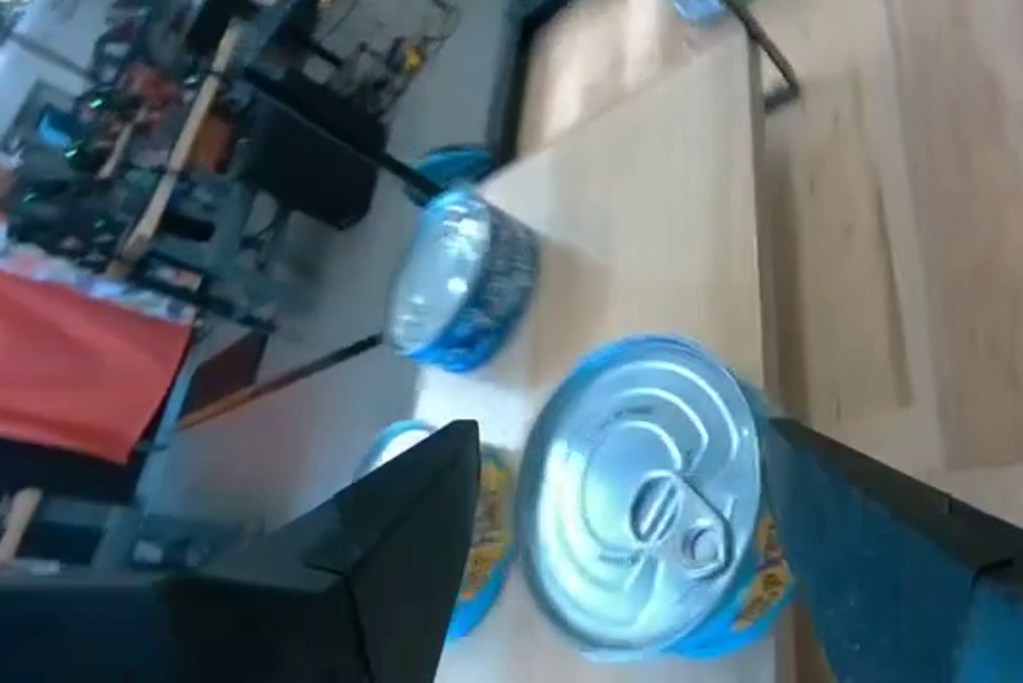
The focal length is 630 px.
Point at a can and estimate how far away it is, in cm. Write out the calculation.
Position in the image: (466, 278)
Edge pixels: (430, 365), (495, 211)
Apparent size = sqrt((495 - 430)^2 + (365 - 211)^2) = 167 px
Actual size: about 7.6 cm
Distance = focal length * actual size / apparent size = 630 * 7.6 / 167 = 28.7 cm
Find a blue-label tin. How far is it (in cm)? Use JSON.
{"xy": [487, 560], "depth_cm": 22.9}
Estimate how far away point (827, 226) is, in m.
0.244
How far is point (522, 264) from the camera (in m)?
0.283
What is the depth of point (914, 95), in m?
0.238
